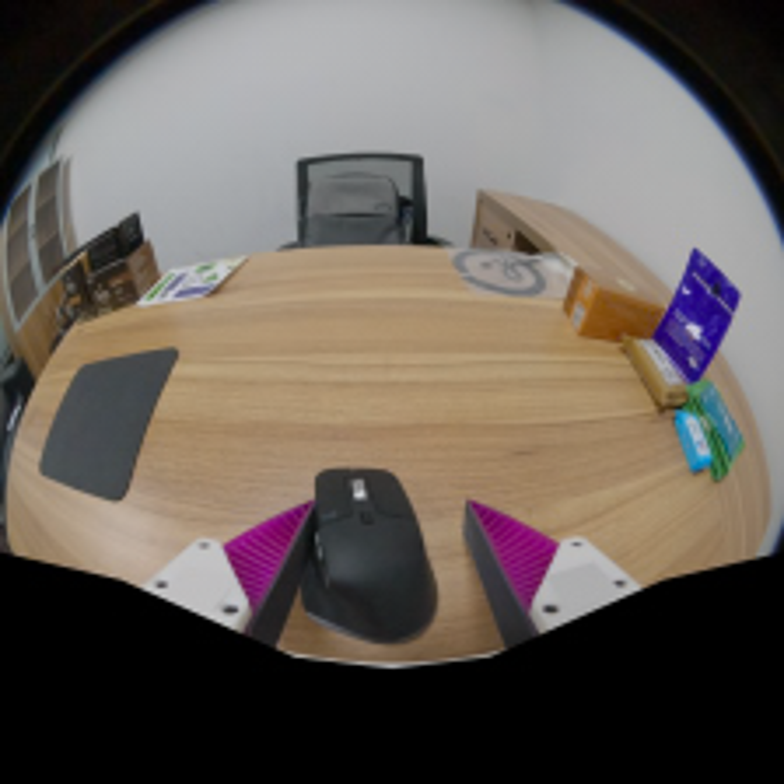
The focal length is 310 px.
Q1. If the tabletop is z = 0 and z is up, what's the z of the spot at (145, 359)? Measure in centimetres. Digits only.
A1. 0.0

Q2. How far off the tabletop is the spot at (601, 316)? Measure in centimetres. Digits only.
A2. 3.6

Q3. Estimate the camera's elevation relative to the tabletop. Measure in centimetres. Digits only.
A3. 20.5

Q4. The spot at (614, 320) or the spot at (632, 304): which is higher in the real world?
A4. spot at (632, 304)

